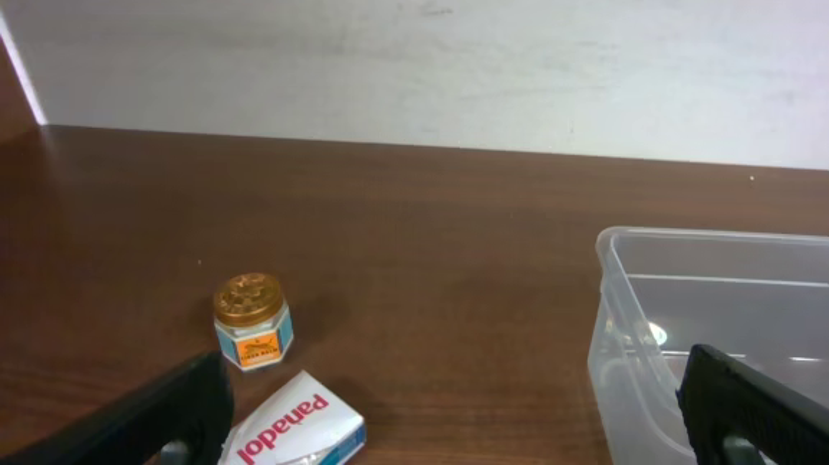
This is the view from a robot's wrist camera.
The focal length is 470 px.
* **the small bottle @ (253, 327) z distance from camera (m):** 0.272
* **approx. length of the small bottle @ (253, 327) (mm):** 58
